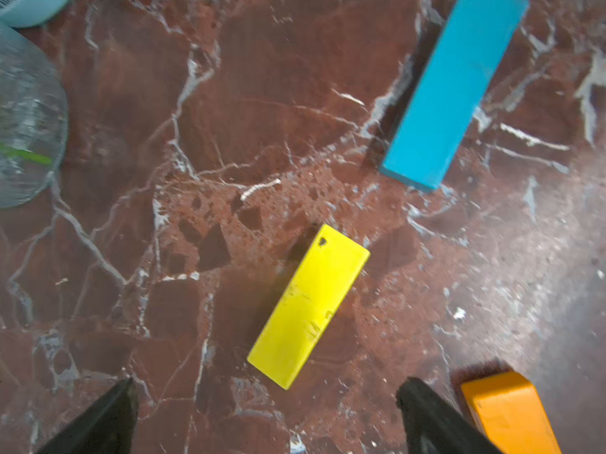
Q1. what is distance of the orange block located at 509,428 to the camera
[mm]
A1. Approximately 138 millimetres.

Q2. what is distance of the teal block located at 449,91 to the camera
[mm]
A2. Approximately 137 millimetres.

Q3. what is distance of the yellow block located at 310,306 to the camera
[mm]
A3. Approximately 158 millimetres.

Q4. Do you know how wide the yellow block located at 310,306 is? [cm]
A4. Close to 2.9 centimetres.

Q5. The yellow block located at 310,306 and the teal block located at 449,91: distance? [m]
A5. Looks like 0.125 metres.

